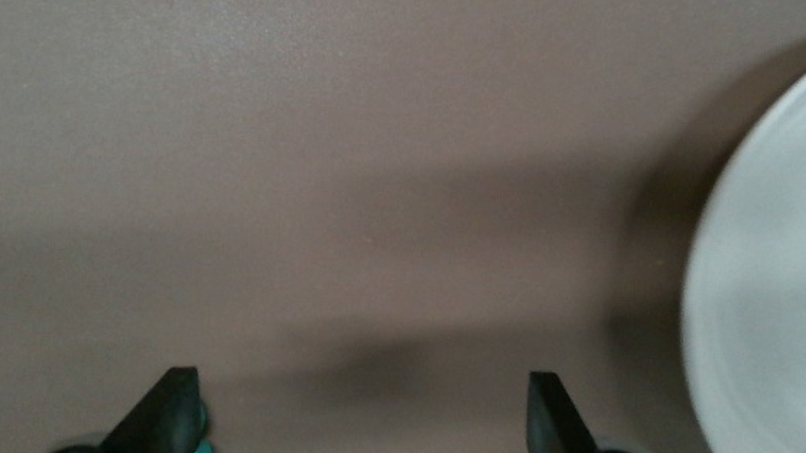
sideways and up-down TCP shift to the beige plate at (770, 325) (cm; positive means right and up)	[+14.0, +0.5]
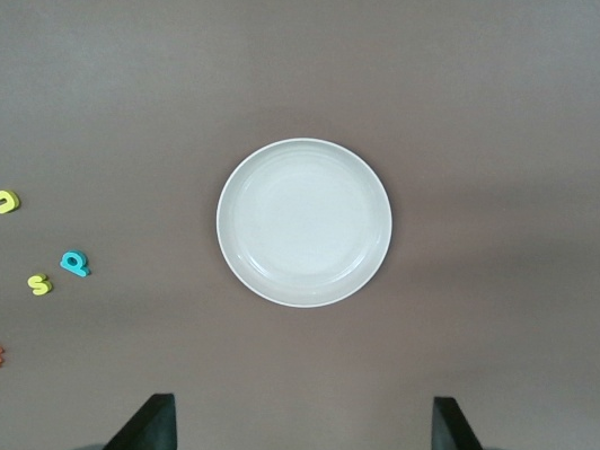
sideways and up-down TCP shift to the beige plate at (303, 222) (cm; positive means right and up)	[-2.4, +4.8]
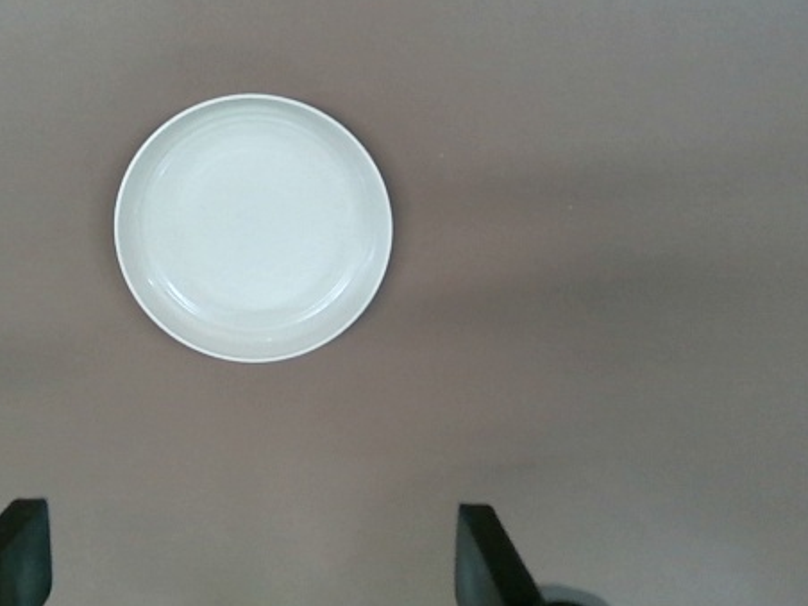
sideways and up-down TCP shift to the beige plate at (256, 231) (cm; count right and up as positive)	[-2.2, +4.5]
